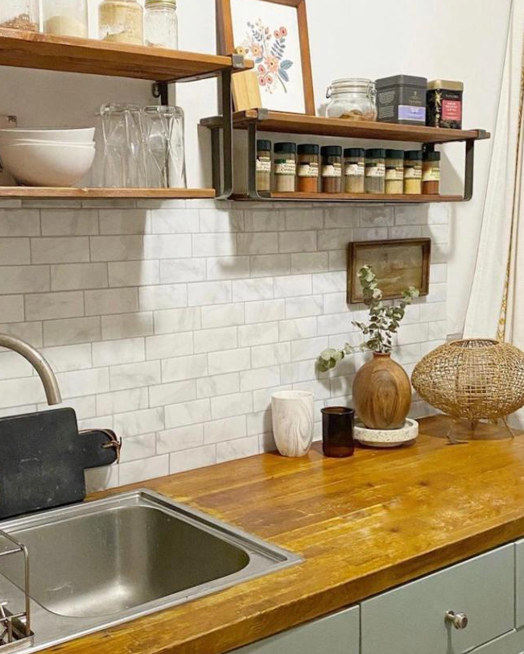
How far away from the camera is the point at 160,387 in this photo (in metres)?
2.13

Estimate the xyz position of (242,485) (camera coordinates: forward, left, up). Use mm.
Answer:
(2066, 45, -368)

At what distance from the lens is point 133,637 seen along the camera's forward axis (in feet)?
4.37

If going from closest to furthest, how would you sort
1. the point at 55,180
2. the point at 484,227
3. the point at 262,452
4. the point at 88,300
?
1. the point at 55,180
2. the point at 88,300
3. the point at 262,452
4. the point at 484,227

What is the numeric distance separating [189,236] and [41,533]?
78cm

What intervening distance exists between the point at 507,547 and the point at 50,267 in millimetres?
1130

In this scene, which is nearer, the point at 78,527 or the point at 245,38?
the point at 78,527

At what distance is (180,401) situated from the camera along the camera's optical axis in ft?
7.13

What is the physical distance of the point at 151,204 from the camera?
6.71ft

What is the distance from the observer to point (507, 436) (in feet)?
8.17

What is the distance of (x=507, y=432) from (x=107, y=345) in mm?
1184

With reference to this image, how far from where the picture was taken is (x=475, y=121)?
2.84 m

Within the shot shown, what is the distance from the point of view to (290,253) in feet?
7.78

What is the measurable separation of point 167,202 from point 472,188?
45.4 inches

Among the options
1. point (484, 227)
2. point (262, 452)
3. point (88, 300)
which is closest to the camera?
point (88, 300)

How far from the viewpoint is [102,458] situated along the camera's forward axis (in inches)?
77.1

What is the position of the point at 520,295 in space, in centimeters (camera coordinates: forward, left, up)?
(282, -82, 10)

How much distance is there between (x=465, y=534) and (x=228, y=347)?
79 centimetres

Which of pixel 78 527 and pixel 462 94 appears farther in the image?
pixel 462 94

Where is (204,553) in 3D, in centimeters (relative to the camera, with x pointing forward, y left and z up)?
(177, 11, -45)

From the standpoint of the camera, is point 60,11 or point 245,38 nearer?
point 60,11

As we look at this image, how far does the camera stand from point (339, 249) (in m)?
2.49

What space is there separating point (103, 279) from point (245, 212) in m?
0.45
